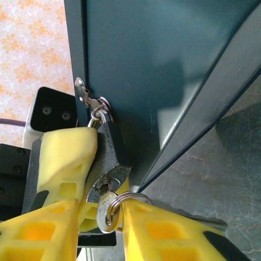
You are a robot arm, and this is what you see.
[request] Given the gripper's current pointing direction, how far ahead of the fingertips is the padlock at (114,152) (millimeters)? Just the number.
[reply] 11
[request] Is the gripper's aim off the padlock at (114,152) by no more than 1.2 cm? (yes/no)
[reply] No.
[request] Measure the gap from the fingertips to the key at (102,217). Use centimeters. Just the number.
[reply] 0.4
